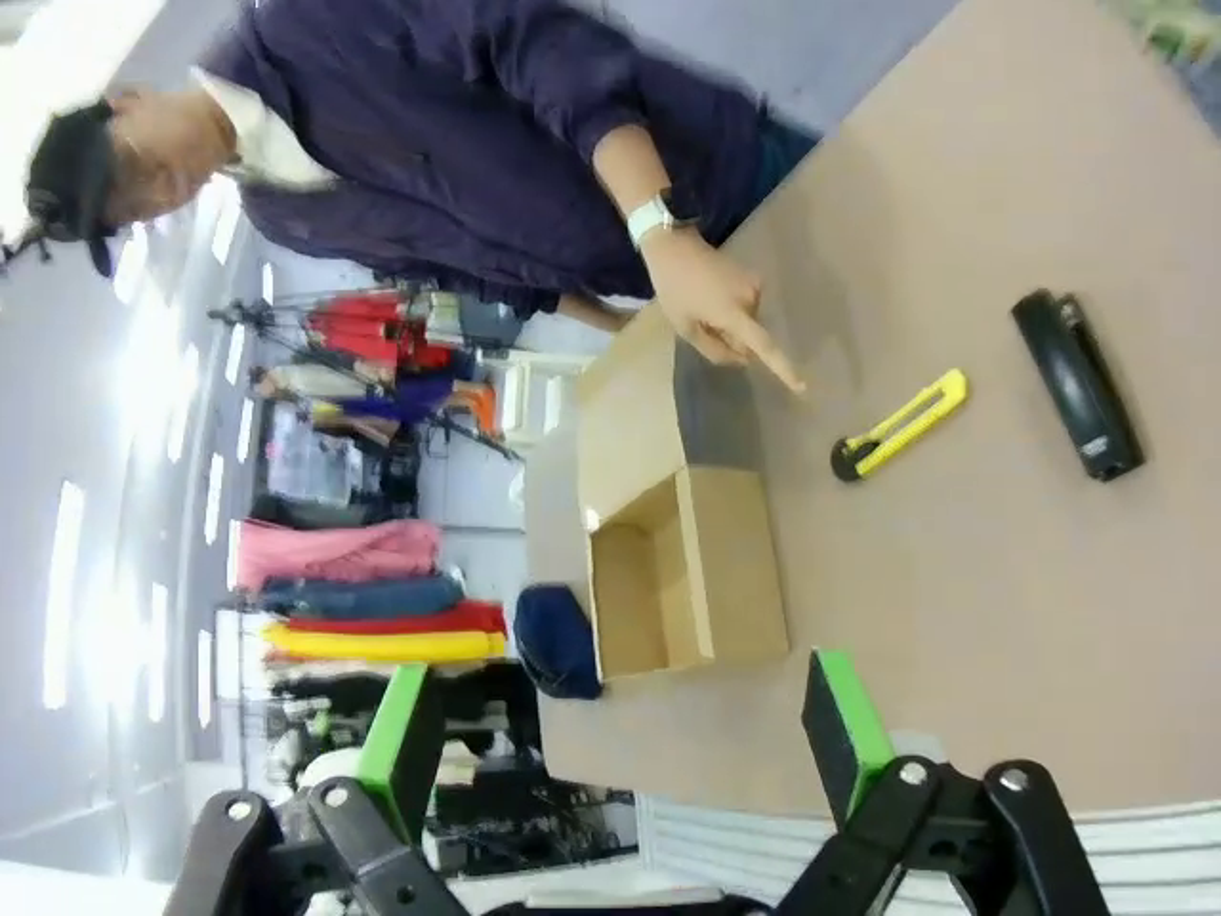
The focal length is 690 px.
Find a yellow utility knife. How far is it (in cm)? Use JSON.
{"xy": [859, 457], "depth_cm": 53.4}
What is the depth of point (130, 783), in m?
3.378
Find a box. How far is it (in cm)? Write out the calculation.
Pixel: (638, 472)
Opposite edges: (644, 310), (694, 667)
Size in pixels = sqrt((694 - 644)^2 + (667 - 310)^2) = 360 px
True size: about 40.3 cm
Distance = focal length * true size / size in pixels = 690 * 40.3 / 360 = 77.2 cm
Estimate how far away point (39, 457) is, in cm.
241.4
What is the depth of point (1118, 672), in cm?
32.3
